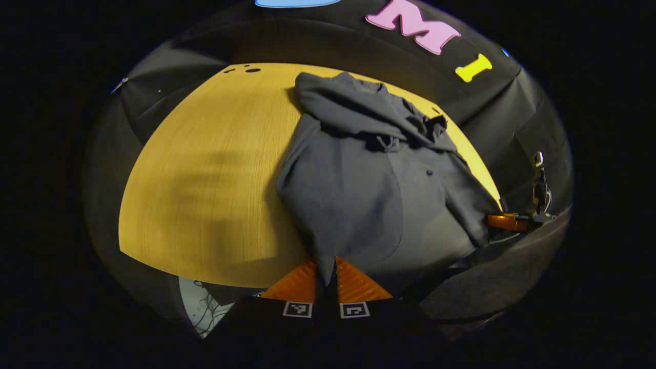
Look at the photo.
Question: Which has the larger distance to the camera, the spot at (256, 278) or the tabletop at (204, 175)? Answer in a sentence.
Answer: Of the pair the spot at (256, 278) and the tabletop at (204, 175), the one farther out is the tabletop at (204, 175).

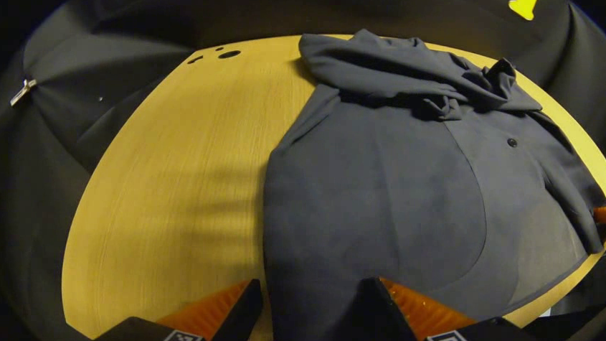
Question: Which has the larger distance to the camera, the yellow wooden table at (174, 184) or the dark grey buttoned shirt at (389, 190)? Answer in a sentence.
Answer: Of the pair the yellow wooden table at (174, 184) and the dark grey buttoned shirt at (389, 190), the one farther out is the yellow wooden table.

